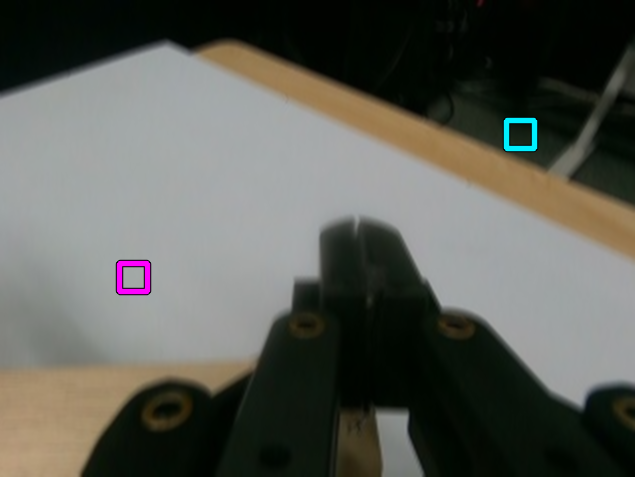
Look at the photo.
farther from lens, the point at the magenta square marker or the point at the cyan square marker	point at the cyan square marker
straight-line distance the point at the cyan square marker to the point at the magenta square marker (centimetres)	167.4
